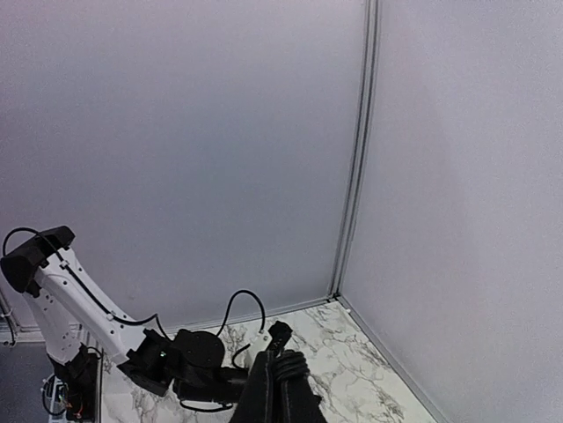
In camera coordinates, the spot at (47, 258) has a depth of 32.9 cm.
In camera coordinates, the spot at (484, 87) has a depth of 42.8 cm.
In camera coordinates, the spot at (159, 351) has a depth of 38.7 cm.
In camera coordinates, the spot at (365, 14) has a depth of 66.0 cm.
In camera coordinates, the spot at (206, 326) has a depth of 78.3 cm.
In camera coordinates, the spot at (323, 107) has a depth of 72.8 cm.
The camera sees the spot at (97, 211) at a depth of 61.9 cm.
